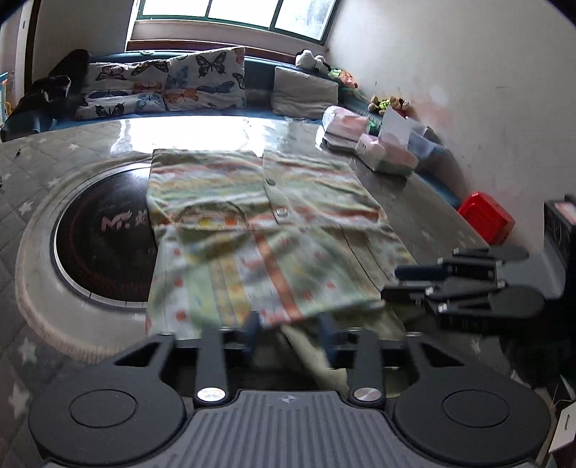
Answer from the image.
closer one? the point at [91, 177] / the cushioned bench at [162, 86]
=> the point at [91, 177]
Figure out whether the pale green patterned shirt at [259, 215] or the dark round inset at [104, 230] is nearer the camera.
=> the dark round inset
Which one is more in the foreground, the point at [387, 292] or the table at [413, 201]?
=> the point at [387, 292]
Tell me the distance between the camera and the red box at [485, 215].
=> 47.0 inches
